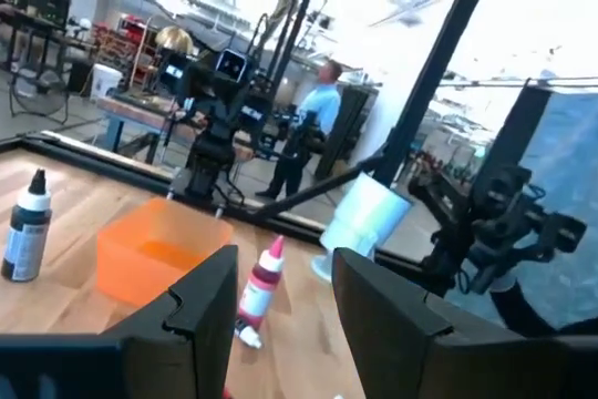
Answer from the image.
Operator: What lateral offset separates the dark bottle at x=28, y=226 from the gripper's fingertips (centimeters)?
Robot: Around 23.9 cm to the left.
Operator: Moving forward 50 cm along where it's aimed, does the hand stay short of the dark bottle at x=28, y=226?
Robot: No.
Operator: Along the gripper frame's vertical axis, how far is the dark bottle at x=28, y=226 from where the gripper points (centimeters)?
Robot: It's 8.7 cm down in the gripper's frame.
